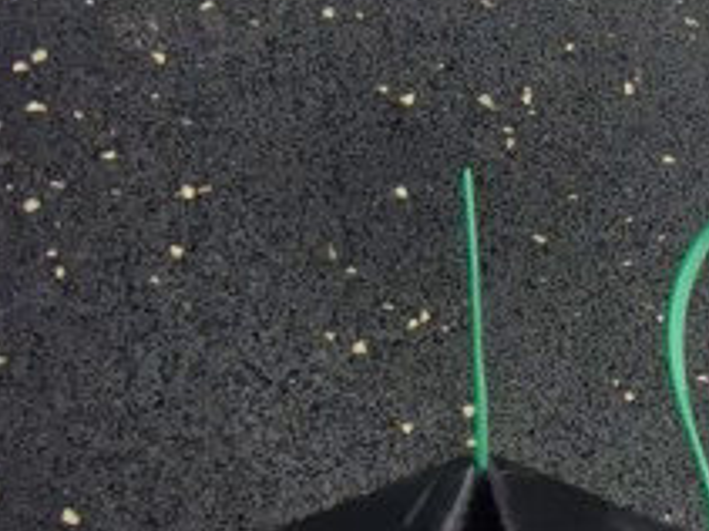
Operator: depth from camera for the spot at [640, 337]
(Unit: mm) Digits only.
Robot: 274
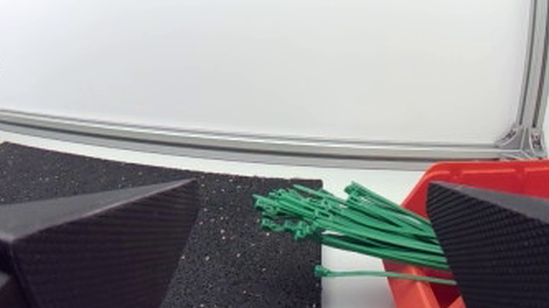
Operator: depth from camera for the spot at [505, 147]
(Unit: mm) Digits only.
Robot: 568
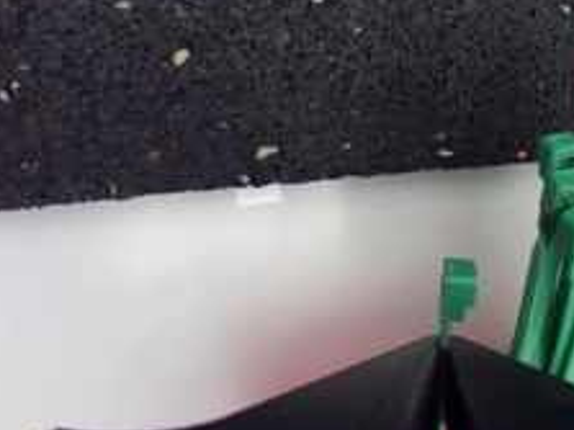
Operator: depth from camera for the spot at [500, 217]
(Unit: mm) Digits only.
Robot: 199
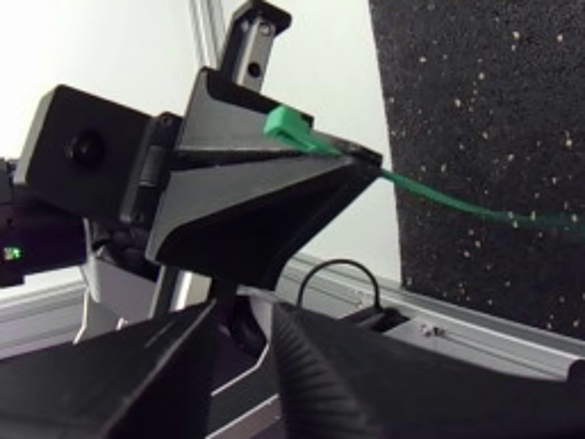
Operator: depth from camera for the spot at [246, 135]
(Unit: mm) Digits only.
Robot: 152
